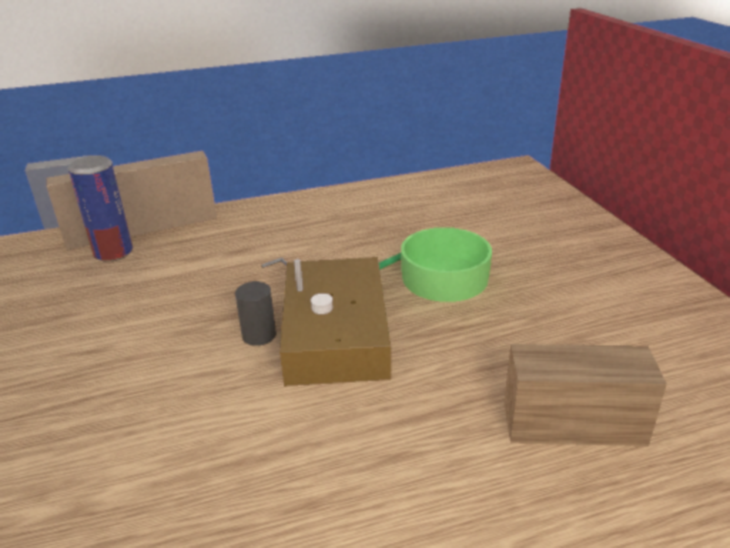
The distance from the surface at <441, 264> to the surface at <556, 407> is 0.32 m.
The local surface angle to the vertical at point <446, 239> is 1°.
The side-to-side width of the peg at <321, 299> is 0.02 m.
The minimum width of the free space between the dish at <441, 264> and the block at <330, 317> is 0.03 m.
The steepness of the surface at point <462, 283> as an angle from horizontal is 89°.
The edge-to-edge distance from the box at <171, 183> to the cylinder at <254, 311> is 0.29 m.
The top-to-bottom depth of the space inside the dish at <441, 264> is 0.04 m.
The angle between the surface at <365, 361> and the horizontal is 90°.
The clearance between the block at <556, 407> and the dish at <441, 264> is 0.18 m.
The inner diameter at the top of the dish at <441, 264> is 0.10 m.
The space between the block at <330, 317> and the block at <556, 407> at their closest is 0.11 m.
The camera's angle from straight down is 58°.
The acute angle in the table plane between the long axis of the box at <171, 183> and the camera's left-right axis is 24°.
